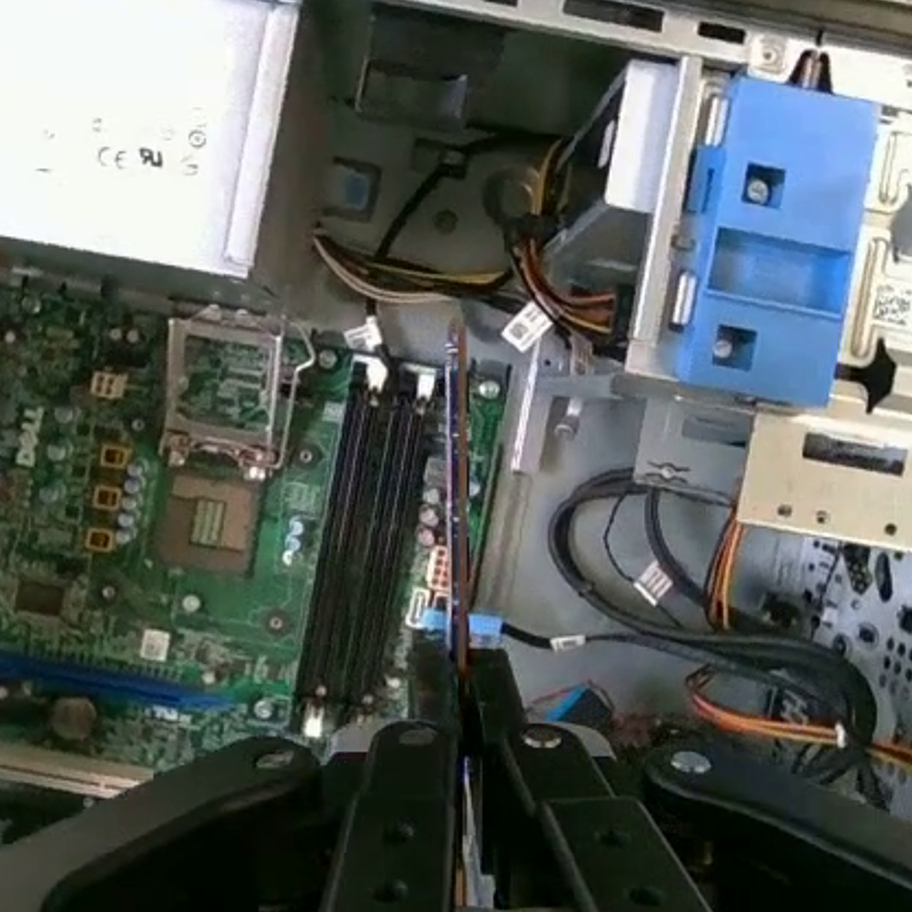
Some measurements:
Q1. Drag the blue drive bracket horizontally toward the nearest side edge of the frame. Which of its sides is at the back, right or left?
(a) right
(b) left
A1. b

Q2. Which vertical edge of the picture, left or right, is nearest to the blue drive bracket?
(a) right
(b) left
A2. a

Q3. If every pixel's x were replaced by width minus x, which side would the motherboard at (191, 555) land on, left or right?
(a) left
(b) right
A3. b

